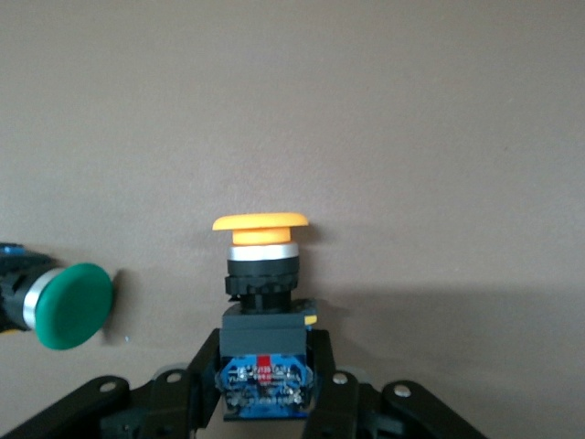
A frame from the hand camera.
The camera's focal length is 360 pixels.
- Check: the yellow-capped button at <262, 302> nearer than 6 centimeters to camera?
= no
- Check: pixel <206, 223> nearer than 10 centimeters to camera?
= no
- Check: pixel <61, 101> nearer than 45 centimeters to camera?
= yes
